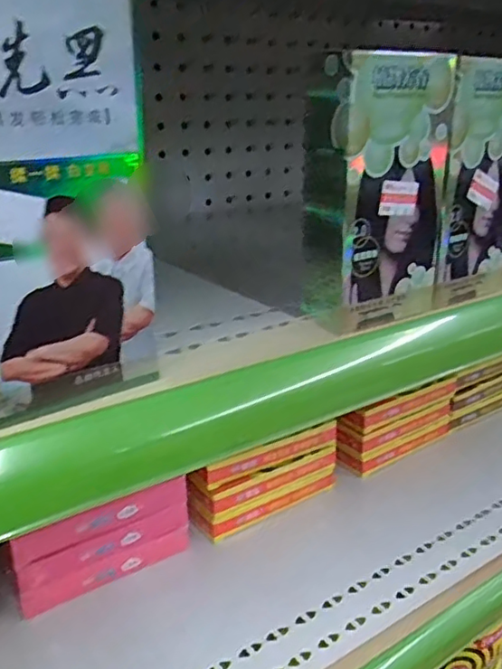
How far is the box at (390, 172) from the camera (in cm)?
28.4
